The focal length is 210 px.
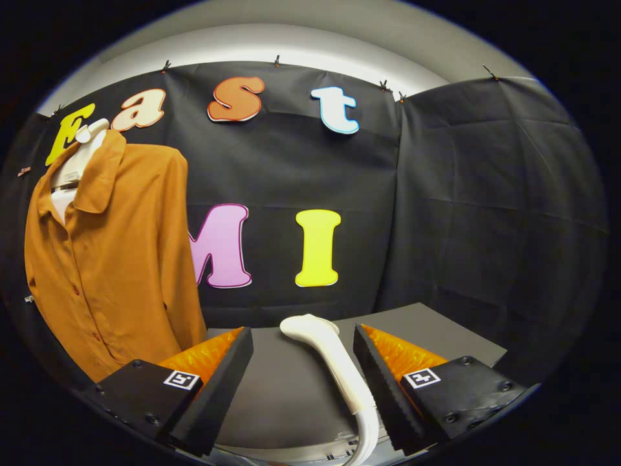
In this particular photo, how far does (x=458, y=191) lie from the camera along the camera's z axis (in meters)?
0.700

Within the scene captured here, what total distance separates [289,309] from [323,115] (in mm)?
882

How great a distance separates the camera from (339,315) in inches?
33.81

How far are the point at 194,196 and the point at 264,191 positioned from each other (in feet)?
0.784

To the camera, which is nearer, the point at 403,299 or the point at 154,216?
the point at 154,216

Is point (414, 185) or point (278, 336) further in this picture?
point (414, 185)

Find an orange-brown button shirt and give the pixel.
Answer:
(112, 259)

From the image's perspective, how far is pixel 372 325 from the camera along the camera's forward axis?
0.394 meters

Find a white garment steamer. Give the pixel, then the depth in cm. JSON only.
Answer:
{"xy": [332, 362], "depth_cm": 23.2}

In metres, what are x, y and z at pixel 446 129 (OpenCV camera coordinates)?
(0.627, -0.555, 0.714)

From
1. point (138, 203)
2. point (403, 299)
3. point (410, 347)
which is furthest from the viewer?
point (403, 299)

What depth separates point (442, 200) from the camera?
76.1 centimetres

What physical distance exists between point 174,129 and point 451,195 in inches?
42.99

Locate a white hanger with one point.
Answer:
(80, 158)

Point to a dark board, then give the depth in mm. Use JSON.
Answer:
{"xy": [436, 327], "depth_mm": 354}

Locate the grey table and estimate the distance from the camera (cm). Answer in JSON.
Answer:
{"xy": [274, 395], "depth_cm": 20.4}

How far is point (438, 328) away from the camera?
34.7 cm

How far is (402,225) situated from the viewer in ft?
2.913

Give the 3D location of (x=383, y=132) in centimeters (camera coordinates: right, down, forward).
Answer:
(34.2, -54.0, 84.1)

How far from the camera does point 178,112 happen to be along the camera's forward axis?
1.718 ft

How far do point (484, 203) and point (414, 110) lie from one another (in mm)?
651

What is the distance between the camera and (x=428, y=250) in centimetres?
80.8
